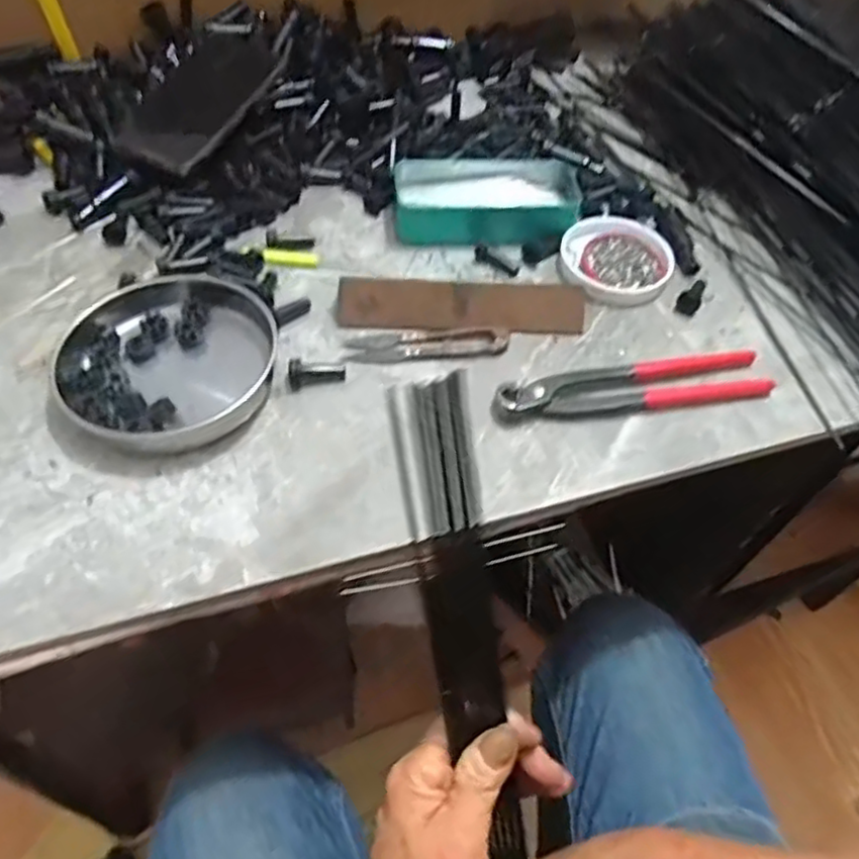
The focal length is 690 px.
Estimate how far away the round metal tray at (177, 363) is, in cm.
46.5
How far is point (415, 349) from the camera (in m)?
0.49
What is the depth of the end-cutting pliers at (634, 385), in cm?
47.5
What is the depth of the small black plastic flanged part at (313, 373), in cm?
46.9
